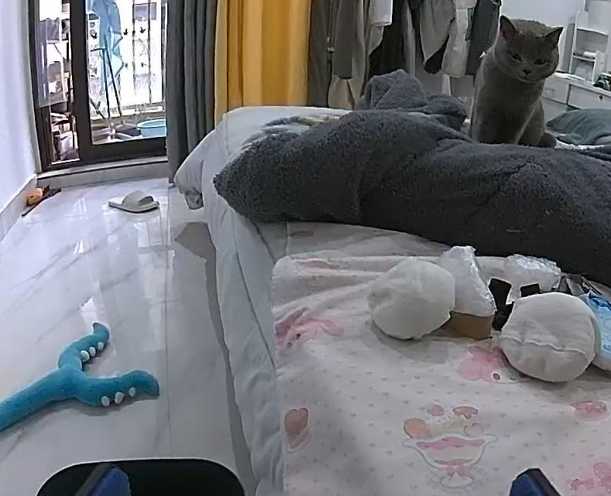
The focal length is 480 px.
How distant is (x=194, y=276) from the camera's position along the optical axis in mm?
1350

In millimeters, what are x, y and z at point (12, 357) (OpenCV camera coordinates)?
(-717, 235, 978)

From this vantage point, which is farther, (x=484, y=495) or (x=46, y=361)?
(x=46, y=361)

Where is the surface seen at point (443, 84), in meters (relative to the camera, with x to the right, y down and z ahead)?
(0.710, -0.888, 2.353)

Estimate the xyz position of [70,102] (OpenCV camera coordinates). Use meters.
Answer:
(-1.192, -0.798, 2.174)

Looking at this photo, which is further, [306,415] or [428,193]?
[428,193]

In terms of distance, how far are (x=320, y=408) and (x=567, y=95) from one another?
2.534 meters

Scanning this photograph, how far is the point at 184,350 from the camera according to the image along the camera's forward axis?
3.414 feet

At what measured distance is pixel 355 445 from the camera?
10.83 inches

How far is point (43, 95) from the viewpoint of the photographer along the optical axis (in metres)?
2.083

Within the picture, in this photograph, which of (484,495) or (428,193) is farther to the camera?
(428,193)

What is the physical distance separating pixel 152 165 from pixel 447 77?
154.3 centimetres

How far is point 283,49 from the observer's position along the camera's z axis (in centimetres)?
198.8

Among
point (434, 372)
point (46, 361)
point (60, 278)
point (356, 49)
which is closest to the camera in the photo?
point (434, 372)

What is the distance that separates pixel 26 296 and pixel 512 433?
53.61 inches

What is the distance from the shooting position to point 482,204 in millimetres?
531

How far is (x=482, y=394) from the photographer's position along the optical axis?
29.5 centimetres

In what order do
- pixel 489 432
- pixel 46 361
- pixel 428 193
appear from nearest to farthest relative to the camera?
pixel 489 432, pixel 428 193, pixel 46 361

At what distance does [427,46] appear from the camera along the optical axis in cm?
212.9

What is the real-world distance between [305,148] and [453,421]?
1.123 ft

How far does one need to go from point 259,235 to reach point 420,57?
1.930 m

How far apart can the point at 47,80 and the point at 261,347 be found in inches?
90.03

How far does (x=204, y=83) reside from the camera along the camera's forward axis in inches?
77.07
